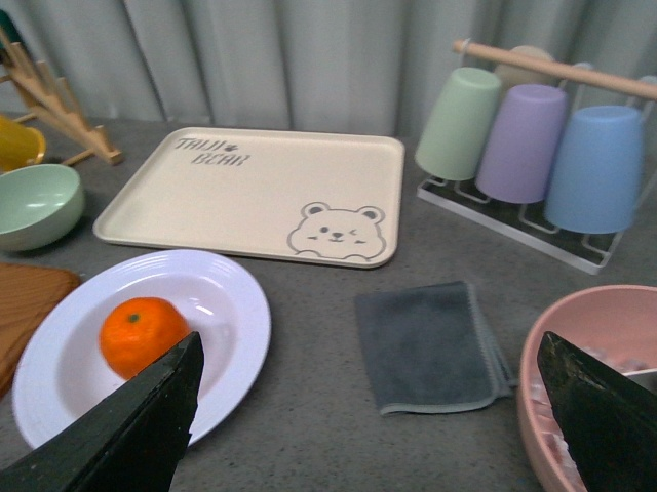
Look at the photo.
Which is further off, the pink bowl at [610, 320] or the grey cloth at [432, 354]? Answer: The grey cloth
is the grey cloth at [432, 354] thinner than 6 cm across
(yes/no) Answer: No
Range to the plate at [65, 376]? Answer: ~353 mm
